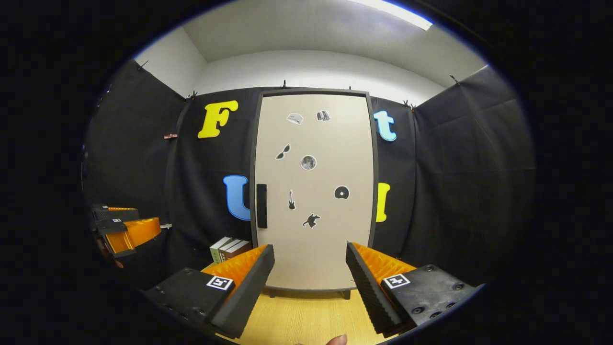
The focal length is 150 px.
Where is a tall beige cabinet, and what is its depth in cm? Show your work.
Pixel: (313, 192)
Edges: (250, 187), (374, 193)
Apparent size = √((374 - 250)² + (193 - 187)²) = 124 px
Real size ≈ 36.4 cm
Distance from the camera = focal length × real size / apparent size = 150 × 36.4 / 124 = 44.0 cm
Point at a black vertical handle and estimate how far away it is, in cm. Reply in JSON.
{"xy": [261, 206], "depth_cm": 42.2}
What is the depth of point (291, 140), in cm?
44.2
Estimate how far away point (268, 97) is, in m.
0.457
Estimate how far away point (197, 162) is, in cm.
80.6
